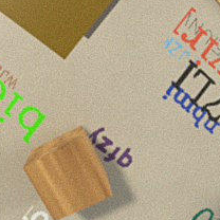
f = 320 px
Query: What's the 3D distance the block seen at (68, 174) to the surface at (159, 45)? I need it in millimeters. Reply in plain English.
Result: It comes to 79 mm.
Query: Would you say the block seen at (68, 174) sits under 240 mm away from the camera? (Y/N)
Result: Y
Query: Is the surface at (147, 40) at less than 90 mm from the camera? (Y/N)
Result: N
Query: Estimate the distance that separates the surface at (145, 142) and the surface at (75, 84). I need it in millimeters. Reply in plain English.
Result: ~47 mm
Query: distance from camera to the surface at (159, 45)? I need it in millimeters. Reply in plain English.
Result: 161 mm or so.
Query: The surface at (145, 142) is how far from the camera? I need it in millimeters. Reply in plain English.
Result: The surface at (145, 142) sits about 168 mm away.
